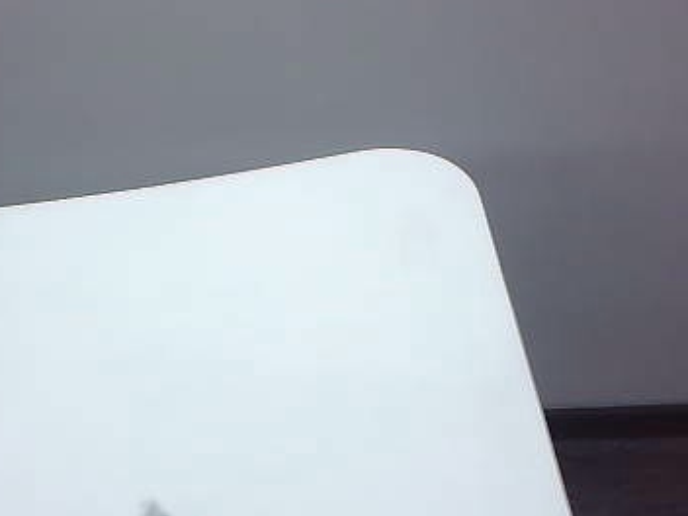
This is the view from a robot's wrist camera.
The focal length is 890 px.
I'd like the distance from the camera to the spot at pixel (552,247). roughly 945 mm
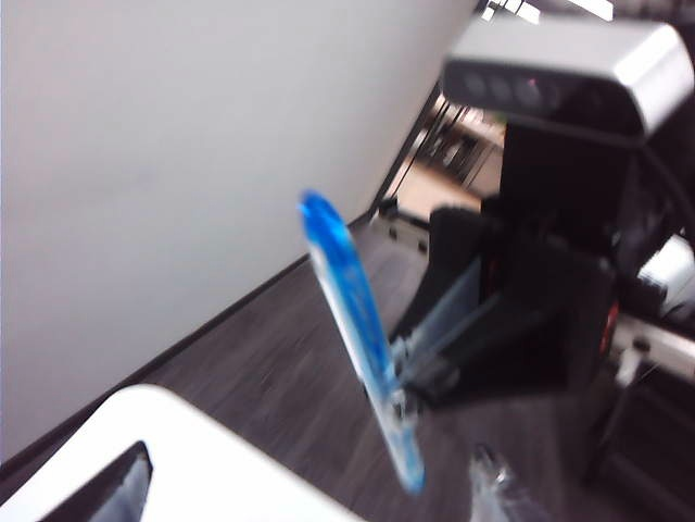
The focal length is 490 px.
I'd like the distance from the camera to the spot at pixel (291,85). roughly 1067 mm
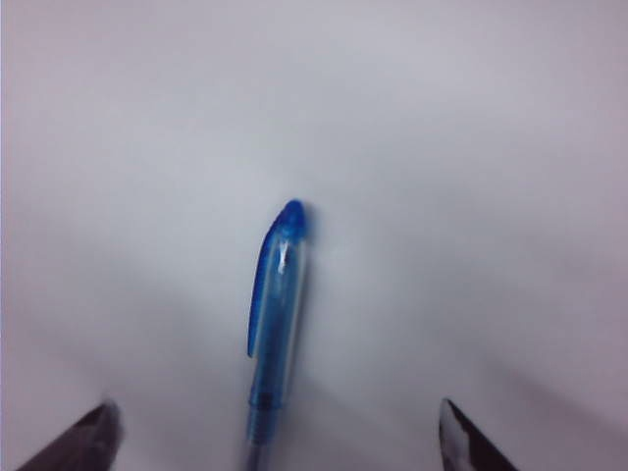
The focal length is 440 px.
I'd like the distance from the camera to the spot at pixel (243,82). roughly 165 mm
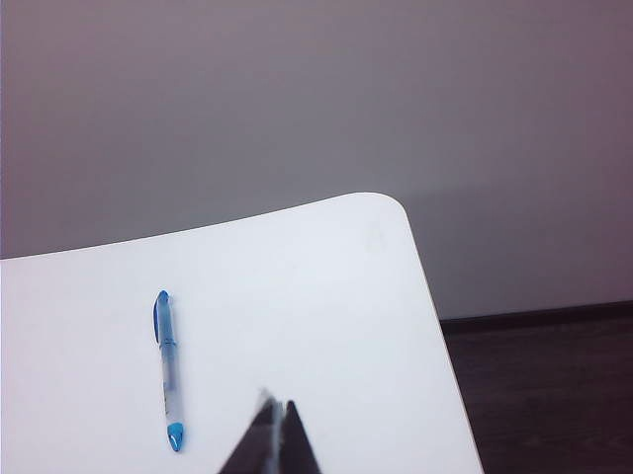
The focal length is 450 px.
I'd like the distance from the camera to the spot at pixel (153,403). roughly 324 mm
